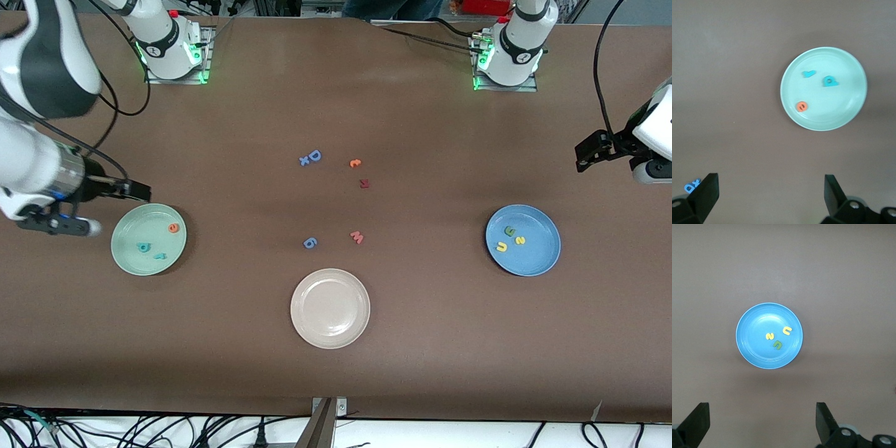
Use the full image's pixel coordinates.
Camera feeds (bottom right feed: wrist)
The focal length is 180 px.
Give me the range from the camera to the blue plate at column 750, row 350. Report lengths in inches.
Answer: Looks like 21.8in.
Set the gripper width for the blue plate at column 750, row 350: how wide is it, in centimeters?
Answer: I'd put it at 19.8cm.
